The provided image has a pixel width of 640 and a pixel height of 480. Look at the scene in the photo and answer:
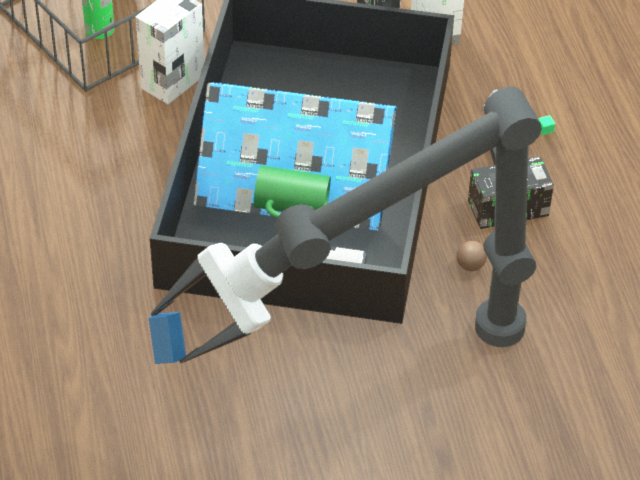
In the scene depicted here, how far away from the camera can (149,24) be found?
316.7 cm

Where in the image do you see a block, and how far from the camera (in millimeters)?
[167, 337], 2680 millimeters

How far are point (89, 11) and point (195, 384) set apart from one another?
80.5 cm

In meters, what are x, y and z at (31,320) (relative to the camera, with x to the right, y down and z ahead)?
(-0.452, 0.126, 2.955)

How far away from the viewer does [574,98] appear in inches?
130.11

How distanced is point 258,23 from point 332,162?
0.422m

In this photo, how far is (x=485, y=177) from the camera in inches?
120.80

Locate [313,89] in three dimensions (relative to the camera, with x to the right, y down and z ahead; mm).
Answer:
(-11, -264, 3305)

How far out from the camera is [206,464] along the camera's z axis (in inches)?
109.40

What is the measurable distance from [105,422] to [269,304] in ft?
1.096

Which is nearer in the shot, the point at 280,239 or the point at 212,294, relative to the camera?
the point at 280,239

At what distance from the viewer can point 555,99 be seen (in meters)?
3.302

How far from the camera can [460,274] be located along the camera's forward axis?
303.1cm

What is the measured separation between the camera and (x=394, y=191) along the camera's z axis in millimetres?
2566

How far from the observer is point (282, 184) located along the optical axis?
9.785 feet

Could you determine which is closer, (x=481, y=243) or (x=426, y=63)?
(x=481, y=243)

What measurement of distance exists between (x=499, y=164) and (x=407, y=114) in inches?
24.97
